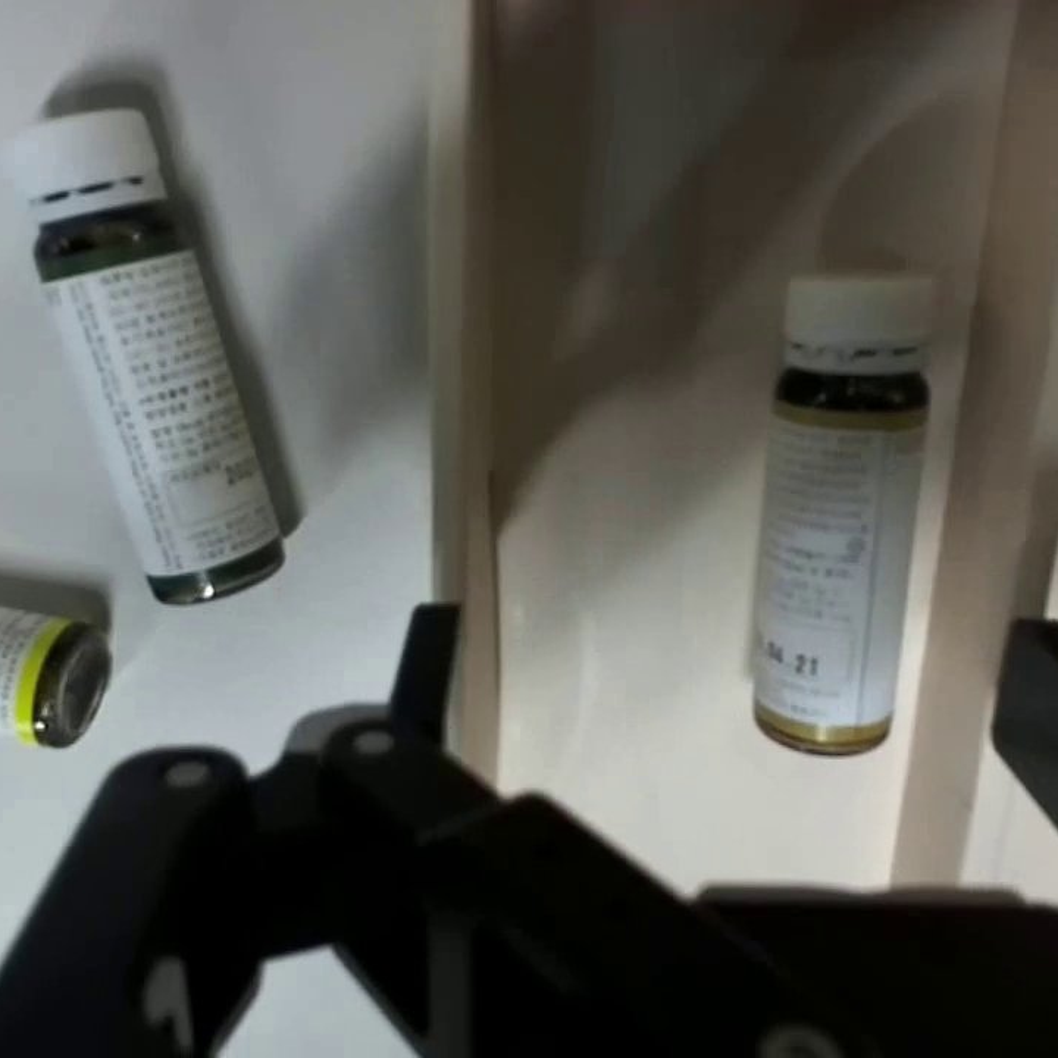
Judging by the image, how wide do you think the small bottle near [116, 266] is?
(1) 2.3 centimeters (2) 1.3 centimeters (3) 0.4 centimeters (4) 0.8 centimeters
1

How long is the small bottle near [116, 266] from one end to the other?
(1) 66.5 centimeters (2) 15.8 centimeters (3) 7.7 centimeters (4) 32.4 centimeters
3

